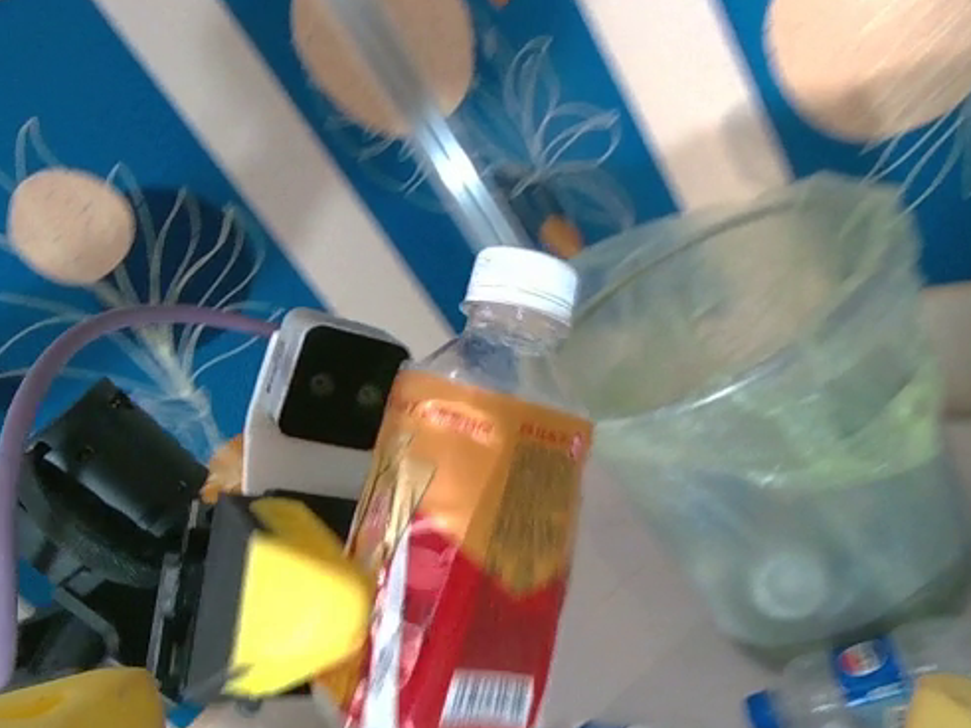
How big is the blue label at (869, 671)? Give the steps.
Actual size ~ 4.1 cm
Endpoints: (837, 680), (901, 664)
Apparent size = sqrt((901 - 837)**2 + (680 - 664)**2) = 66 px
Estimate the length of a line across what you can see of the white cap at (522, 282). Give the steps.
Actual size ~ 3.0 cm
Endpoints: (471, 276), (575, 290)
Apparent size = sqrt((575 - 471)**2 + (290 - 276)**2) = 105 px
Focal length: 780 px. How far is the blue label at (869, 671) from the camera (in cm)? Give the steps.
Depth = focal length * actual size / apparent size = 780 * 4.1 / 66 = 48.5 cm
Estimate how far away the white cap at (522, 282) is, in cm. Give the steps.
Depth = focal length * actual size / apparent size = 780 * 3.0 / 105 = 22.3 cm
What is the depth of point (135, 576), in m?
0.302
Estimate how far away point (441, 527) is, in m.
0.188
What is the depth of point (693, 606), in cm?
71.6
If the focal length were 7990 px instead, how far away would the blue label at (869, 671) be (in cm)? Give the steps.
Depth = focal length * actual size / apparent size = 7990 * 4.1 / 66 = 496.3 cm
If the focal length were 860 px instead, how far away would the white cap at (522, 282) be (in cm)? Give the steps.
Depth = focal length * actual size / apparent size = 860 * 3.0 / 105 = 24.6 cm
